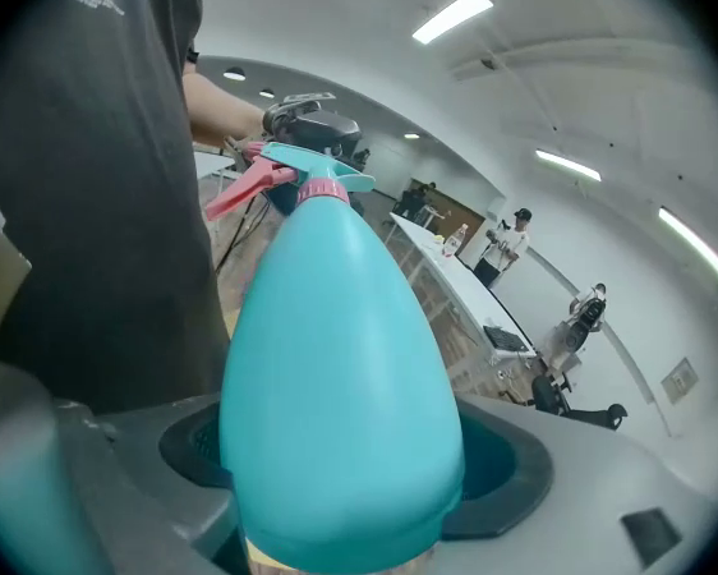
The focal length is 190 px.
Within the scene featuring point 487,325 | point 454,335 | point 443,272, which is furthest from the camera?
point 454,335

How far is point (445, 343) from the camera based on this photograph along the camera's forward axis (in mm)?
2385

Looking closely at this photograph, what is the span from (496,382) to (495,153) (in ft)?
18.367

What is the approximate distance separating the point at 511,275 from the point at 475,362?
15.353 ft

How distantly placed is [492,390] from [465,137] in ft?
18.248

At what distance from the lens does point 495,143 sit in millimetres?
3915

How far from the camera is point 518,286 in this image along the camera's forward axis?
4112 mm

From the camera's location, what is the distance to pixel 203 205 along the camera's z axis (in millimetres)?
2400

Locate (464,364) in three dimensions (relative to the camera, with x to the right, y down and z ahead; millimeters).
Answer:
(649, 467, 1064)

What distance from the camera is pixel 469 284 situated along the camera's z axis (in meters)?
1.465

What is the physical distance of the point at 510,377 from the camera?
7.758 ft

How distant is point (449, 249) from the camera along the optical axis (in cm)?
143.4

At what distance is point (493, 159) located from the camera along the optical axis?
4254 millimetres

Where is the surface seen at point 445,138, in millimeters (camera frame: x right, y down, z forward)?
(2213, -3763, 4046)

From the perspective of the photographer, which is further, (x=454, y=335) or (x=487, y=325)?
(x=454, y=335)

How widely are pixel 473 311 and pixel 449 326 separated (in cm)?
185.2

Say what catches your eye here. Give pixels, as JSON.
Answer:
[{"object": "bottle", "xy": [337, 401]}]

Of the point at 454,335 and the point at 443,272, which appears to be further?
the point at 454,335
